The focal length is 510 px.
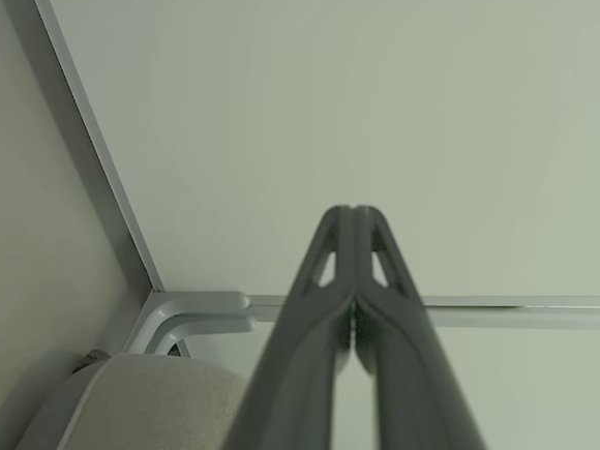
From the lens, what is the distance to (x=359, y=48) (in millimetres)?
619

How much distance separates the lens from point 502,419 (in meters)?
1.080

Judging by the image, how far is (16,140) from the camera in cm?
70.8

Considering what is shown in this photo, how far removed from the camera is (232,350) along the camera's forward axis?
1073 mm

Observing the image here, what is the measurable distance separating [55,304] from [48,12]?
16.60 inches

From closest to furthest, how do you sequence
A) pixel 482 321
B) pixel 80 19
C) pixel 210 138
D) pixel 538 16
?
1. pixel 538 16
2. pixel 80 19
3. pixel 210 138
4. pixel 482 321

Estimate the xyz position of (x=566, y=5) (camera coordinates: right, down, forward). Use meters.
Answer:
(0.303, -0.249, 0.538)

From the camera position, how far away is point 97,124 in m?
0.753

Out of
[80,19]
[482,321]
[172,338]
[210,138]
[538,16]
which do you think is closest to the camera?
[538,16]

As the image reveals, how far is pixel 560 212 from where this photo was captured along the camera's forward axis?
0.727m

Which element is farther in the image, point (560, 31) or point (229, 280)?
point (229, 280)

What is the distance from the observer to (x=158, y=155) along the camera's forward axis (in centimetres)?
77.6

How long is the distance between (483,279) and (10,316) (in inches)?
27.98

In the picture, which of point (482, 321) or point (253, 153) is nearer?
point (253, 153)

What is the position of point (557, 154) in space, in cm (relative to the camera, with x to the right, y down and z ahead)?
(35.2, -9.6, 66.4)

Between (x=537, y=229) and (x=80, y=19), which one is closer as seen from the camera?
(x=80, y=19)

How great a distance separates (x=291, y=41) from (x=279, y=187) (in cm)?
23.4

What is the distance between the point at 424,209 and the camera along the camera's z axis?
76.8 centimetres

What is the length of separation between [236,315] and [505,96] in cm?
63.0

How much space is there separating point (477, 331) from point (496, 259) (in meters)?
0.169

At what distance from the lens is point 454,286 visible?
0.864m

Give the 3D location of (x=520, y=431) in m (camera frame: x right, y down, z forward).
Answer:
(0.487, 0.456, 1.102)

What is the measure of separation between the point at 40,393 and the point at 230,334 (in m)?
0.360
